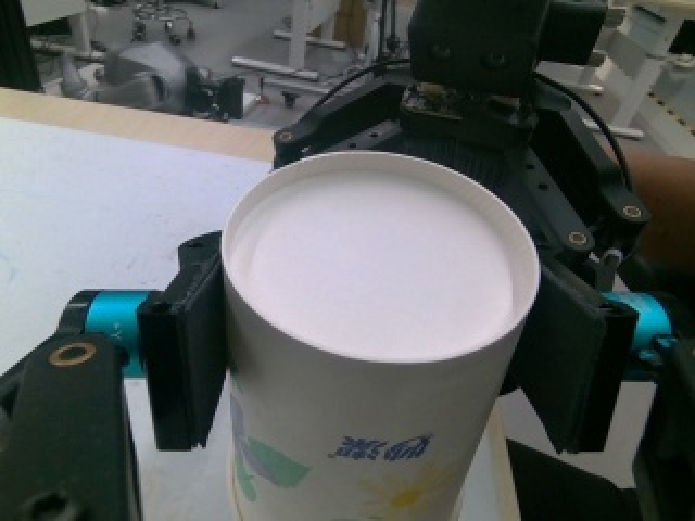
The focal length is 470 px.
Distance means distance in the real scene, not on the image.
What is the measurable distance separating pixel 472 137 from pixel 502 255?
0.094 m

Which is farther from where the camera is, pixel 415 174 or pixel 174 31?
pixel 174 31

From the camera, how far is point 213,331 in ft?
0.277

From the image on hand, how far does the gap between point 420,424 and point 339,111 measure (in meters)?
0.136

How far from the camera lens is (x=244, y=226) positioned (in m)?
0.091

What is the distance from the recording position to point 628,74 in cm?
274.1

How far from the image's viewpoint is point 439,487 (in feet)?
0.309

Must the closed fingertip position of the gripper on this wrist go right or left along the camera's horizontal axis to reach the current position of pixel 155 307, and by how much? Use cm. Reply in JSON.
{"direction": "left", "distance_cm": 3.4}

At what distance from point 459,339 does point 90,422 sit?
0.179ft

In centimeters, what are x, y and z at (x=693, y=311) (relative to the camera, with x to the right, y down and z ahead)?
(23.3, 3.4, 32.9)

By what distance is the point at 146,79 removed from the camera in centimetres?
169.0

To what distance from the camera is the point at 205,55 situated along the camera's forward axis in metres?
2.692

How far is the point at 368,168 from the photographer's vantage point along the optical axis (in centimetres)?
10.4

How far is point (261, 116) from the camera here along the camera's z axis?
82.62 inches

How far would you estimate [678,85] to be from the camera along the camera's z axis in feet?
11.477

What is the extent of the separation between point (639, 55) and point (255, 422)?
126.37 inches

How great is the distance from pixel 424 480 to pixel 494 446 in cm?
18.8

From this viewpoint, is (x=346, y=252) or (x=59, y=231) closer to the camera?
(x=346, y=252)

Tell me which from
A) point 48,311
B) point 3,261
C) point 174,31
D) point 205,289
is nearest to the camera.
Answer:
point 205,289

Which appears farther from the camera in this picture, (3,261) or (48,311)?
(3,261)

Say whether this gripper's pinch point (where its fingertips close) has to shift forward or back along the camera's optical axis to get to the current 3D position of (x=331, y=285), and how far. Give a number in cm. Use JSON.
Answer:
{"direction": "back", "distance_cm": 3.2}

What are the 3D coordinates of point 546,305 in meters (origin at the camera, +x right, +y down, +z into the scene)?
(0.037, 0.008, 0.089)

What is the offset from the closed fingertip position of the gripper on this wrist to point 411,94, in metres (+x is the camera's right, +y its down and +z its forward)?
(0.021, -0.071, 0.067)

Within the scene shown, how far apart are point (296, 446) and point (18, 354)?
0.240m

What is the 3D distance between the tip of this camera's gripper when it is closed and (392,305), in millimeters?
33

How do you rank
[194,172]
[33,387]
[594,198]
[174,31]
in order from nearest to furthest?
1. [33,387]
2. [594,198]
3. [194,172]
4. [174,31]

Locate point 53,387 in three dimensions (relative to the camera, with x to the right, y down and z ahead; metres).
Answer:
(-0.038, 0.016, 0.059)
